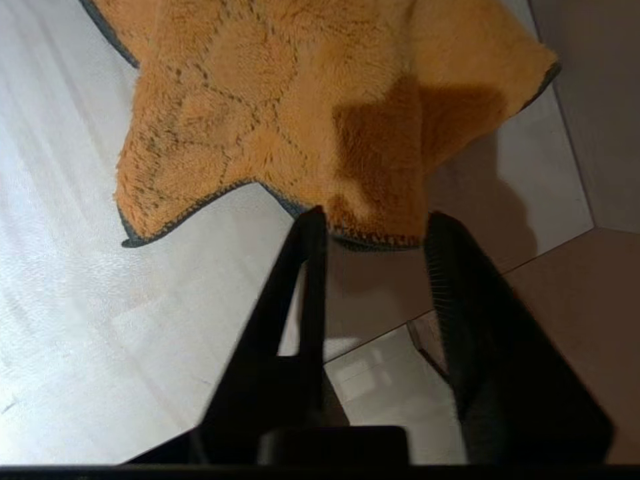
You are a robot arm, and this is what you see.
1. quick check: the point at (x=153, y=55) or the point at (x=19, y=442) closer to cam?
The point at (x=153, y=55) is nearer the lens.
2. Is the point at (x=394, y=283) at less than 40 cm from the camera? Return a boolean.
true
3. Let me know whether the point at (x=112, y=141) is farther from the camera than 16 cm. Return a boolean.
true
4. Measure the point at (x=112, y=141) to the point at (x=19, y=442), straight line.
Looks like 15.0 cm.
